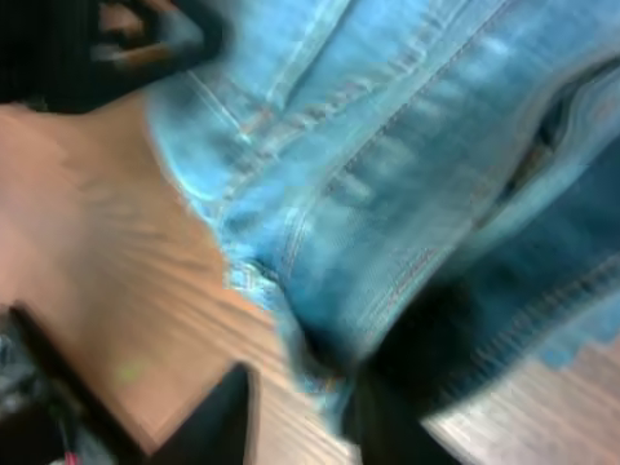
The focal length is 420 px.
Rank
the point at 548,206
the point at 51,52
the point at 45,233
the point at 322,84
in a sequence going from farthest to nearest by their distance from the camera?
1. the point at 45,233
2. the point at 322,84
3. the point at 548,206
4. the point at 51,52

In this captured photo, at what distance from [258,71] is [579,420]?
20.4cm

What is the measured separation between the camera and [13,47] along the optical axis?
111 millimetres

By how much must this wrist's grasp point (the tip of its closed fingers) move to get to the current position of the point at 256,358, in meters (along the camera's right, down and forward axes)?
(-0.034, 0.050, 0.186)

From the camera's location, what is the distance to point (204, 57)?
0.173 meters

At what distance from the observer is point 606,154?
13.2 centimetres

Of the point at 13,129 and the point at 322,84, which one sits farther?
the point at 13,129

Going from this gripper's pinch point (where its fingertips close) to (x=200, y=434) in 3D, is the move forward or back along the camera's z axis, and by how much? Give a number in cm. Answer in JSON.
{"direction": "back", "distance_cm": 3.4}

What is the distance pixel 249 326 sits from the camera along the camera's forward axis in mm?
280

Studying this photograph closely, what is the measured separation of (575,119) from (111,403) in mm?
422

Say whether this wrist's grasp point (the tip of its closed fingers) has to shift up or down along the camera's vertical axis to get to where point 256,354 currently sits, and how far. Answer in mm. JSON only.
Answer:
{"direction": "down", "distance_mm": 47}

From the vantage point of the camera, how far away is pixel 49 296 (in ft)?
1.383

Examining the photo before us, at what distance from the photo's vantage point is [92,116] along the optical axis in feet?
1.113

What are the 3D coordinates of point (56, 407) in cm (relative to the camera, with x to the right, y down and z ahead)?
(-23.7, 16.4, 38.4)

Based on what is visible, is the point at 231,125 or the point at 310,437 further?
the point at 310,437

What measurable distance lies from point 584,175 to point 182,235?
0.246 metres

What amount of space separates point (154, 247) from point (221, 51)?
186 millimetres

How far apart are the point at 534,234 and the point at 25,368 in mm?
470

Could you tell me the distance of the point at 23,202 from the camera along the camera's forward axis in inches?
16.61

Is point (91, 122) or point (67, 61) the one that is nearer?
point (67, 61)

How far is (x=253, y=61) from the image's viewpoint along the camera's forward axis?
0.172 metres

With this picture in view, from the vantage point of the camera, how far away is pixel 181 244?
30.4 centimetres

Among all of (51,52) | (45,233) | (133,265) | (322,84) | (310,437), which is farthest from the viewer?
(45,233)

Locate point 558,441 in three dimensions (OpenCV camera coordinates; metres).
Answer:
(0.113, 0.094, 0.191)

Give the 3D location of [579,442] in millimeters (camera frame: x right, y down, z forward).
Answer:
(119, 93, 186)

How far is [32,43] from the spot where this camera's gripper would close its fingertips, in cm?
11.7
